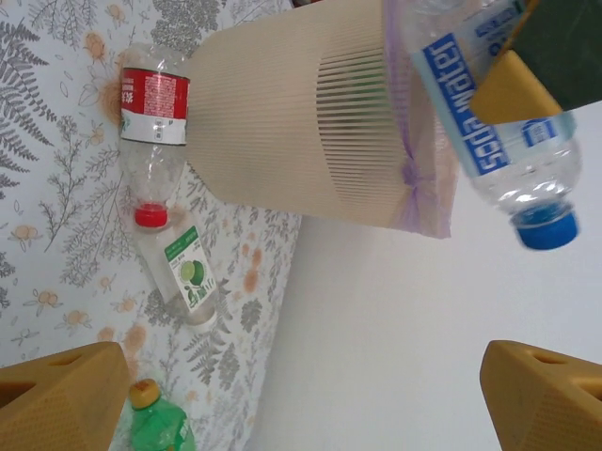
Prompt: Range to the surface at <324, 162>?
(A) 14.2 inches
(B) 20.5 inches
Response: (A)

Prompt: Range to the surface at <467, 157>?
(A) 7.9 inches
(B) 14.4 inches
Response: (A)

Prompt: Range to the surface at <526, 127>?
(A) 7.3 inches
(B) 12.6 inches
(C) 21.7 inches
Response: (A)

